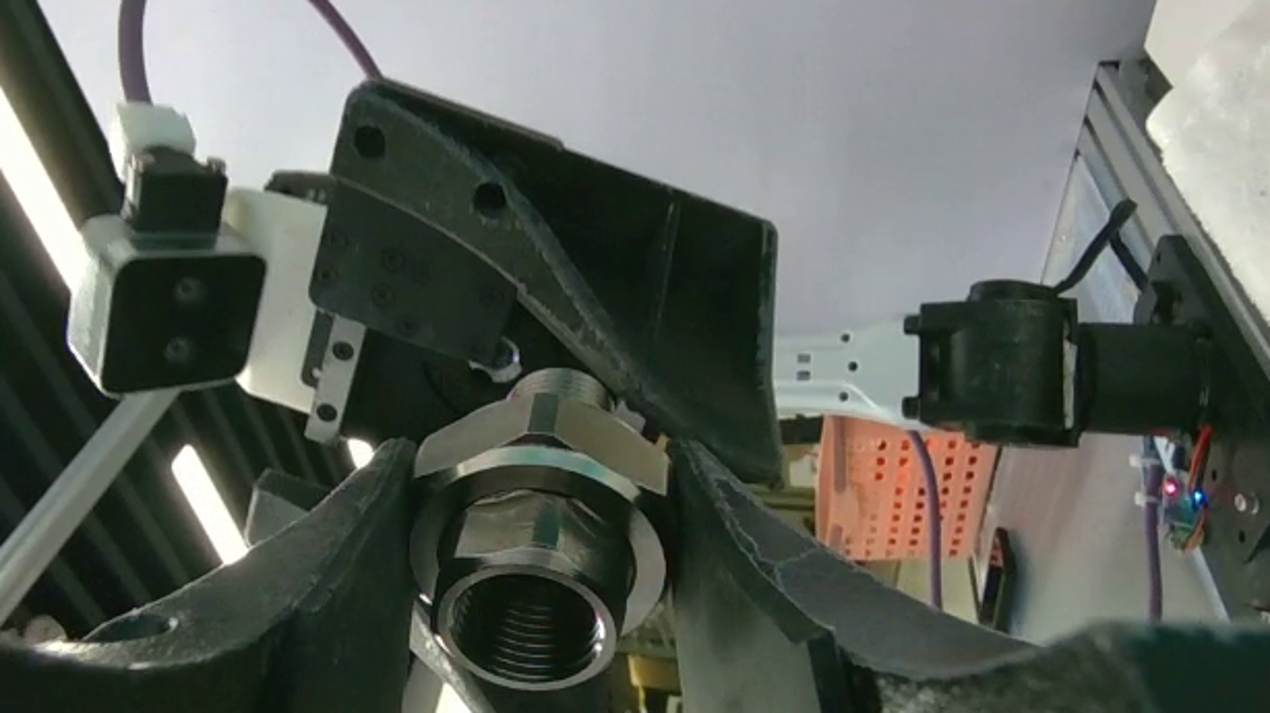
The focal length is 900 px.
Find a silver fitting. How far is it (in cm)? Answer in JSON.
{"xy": [540, 476], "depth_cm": 12.1}
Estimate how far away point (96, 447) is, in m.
2.33
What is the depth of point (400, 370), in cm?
25.2
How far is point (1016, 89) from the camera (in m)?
0.70
